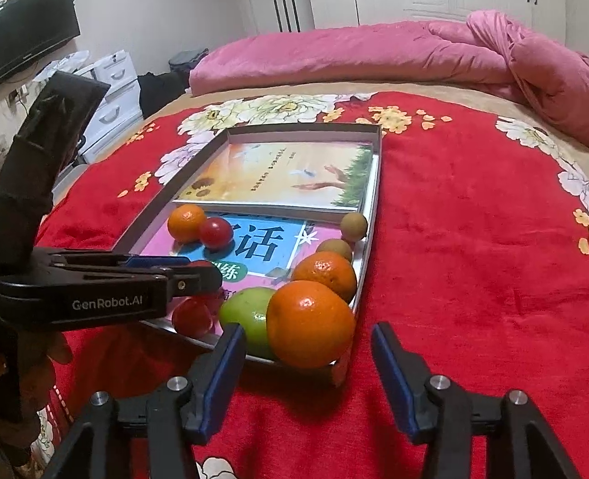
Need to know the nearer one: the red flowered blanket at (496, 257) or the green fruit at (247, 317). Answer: the green fruit
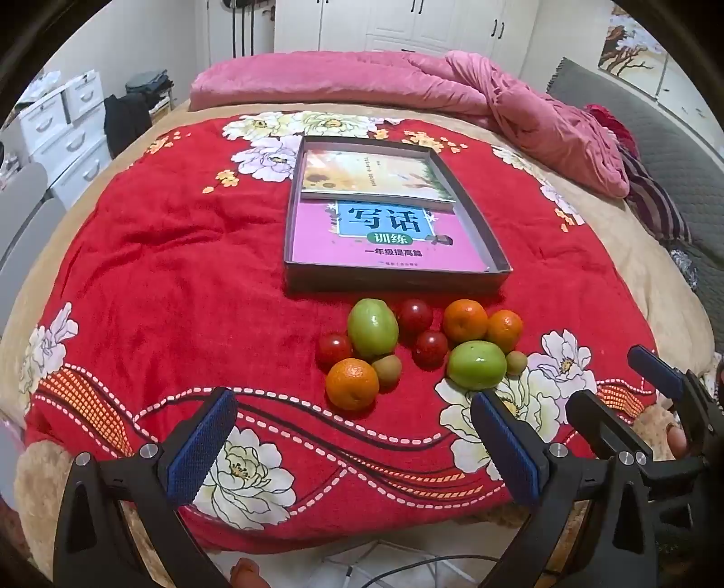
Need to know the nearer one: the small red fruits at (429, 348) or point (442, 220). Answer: the small red fruits at (429, 348)
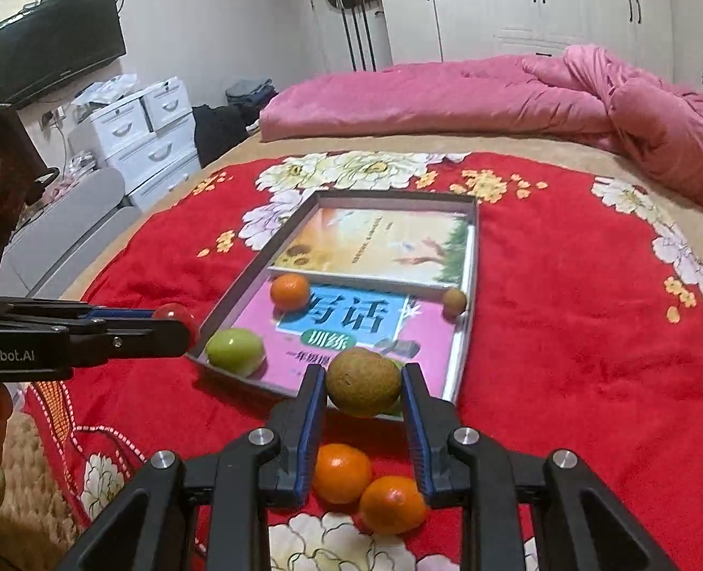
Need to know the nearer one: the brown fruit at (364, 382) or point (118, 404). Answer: the brown fruit at (364, 382)
